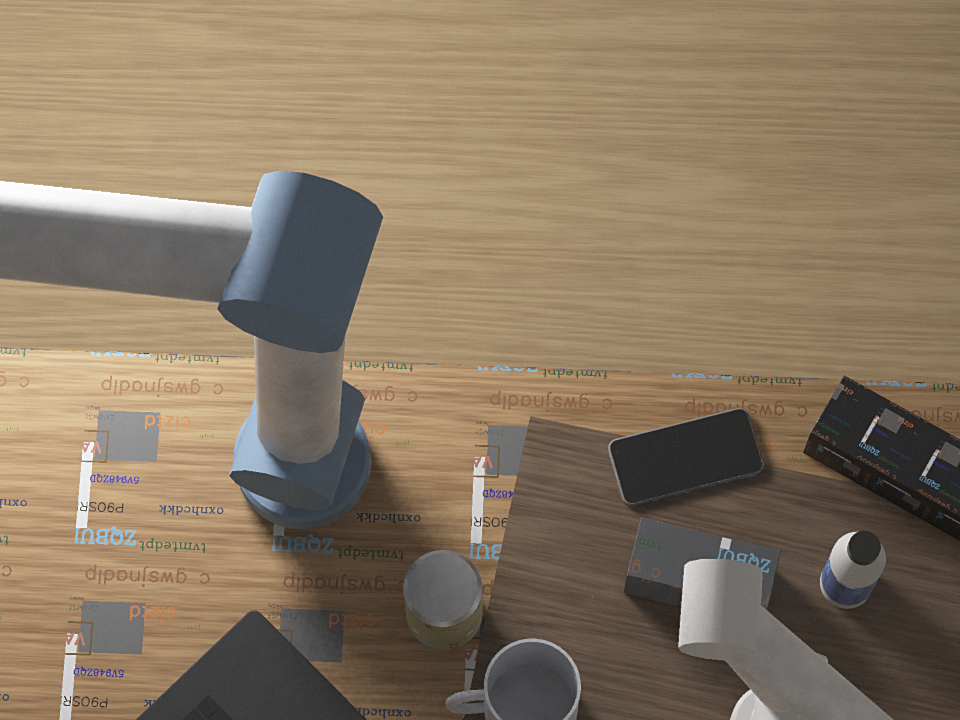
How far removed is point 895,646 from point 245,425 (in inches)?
26.27

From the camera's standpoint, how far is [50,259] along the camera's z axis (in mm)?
2286

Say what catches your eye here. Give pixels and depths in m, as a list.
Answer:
- bottle (853,569): 2.705 m
- can (443,599): 2.709 m

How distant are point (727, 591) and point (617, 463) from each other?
569mm

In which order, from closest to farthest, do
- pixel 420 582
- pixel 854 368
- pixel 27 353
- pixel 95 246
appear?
pixel 95 246, pixel 420 582, pixel 27 353, pixel 854 368

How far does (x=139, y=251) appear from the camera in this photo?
89.13 inches

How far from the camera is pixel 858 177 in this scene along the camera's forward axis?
3.696 meters

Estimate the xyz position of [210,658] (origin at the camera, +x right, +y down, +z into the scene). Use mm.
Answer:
(-259, 287, 2792)

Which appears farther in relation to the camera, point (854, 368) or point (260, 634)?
point (854, 368)

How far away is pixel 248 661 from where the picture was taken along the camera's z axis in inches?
109.90

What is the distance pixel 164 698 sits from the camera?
9.122 feet

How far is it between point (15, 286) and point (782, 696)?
5.273 feet

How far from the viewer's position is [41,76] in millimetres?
3741

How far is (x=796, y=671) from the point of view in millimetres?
2311

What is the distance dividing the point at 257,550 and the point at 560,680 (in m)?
0.323

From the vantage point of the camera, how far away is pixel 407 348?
3.627m

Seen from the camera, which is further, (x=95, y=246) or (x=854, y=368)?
(x=854, y=368)

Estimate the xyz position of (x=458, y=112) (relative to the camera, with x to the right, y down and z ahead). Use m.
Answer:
(-0.028, -0.318, 3.724)
